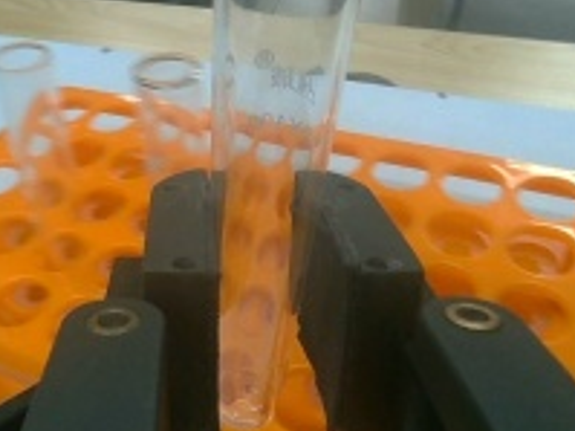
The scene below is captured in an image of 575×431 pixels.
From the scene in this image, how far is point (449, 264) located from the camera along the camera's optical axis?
0.18m

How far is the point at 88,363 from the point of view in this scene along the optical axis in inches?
2.47

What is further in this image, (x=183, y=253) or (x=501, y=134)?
(x=501, y=134)

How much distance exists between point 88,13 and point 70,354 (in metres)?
0.46

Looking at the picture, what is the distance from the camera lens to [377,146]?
0.22m

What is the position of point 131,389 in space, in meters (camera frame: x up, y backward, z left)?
(-0.017, -0.060, 0.015)

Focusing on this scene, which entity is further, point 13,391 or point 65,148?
point 65,148

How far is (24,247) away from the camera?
0.20 meters

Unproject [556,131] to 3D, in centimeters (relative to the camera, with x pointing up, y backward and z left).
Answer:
(3.8, -30.5, -12.1)

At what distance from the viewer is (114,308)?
7.2cm

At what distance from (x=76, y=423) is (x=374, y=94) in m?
0.30

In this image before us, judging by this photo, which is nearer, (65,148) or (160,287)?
(160,287)

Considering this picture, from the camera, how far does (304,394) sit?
156mm

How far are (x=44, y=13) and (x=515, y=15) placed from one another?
1571mm

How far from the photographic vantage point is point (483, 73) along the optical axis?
0.38 metres

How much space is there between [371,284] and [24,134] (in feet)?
0.57

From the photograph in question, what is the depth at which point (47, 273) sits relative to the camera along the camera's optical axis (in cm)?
18.6
